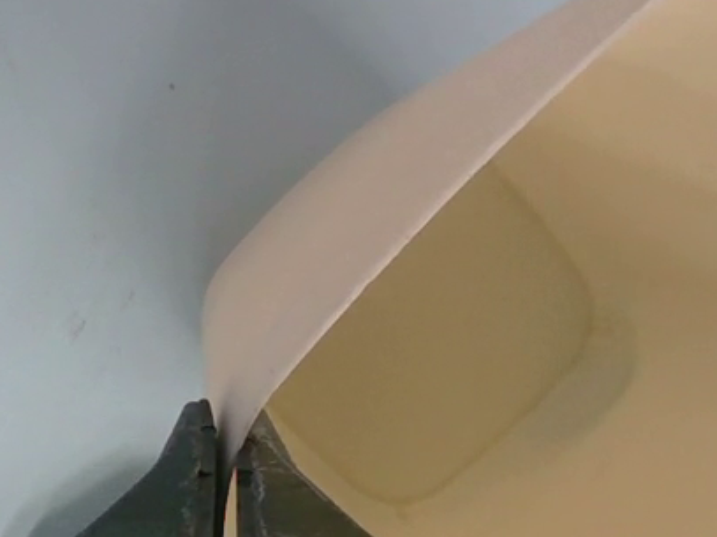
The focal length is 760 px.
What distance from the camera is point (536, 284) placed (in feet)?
1.217

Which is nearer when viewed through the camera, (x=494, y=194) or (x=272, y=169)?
(x=494, y=194)

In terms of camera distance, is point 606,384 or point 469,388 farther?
point 469,388

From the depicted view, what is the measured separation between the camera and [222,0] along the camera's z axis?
38.8 centimetres

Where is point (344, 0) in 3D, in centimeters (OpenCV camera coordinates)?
(-1.0, -14.2, 41.7)

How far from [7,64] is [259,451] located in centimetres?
30.1

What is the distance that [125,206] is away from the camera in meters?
0.365

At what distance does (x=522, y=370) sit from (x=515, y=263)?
2.02 inches

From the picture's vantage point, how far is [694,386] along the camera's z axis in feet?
1.037

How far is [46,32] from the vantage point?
1.144 feet

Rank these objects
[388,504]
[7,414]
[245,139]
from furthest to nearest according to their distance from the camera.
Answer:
[245,139]
[388,504]
[7,414]

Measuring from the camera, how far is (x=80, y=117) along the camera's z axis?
35.5cm

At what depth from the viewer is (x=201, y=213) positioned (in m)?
0.381

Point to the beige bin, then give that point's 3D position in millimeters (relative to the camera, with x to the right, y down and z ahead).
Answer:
(580,254), at (98, -5, 363)

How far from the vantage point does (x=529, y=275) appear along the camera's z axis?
0.370 m

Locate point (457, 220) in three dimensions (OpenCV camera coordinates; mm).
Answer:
(44, -21, 366)

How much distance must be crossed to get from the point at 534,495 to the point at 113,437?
0.650 ft

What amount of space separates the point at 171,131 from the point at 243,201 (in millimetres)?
51
